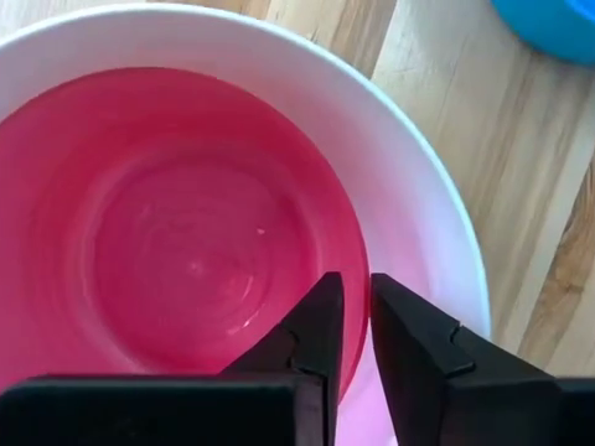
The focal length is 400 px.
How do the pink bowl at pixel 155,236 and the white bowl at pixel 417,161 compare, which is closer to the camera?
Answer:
the white bowl
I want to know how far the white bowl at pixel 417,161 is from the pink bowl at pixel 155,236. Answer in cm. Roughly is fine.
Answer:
about 10 centimeters
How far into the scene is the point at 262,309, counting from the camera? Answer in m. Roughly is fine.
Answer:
about 0.15 meters
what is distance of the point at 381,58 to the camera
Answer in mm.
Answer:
about 147 millimeters
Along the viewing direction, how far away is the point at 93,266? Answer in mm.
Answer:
about 145 millimeters
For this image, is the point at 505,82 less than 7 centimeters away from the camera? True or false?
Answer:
false
